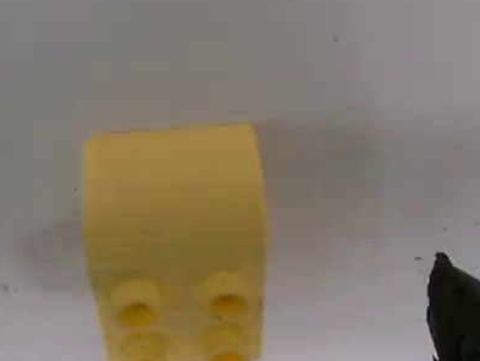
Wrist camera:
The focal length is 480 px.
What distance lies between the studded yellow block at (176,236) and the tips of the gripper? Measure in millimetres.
23 mm
